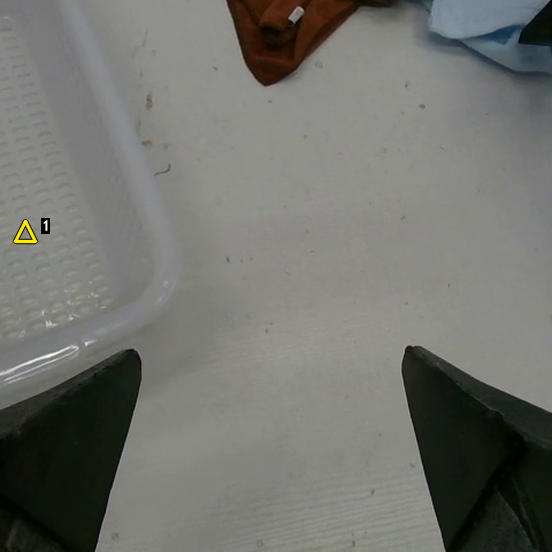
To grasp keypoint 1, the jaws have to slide left.
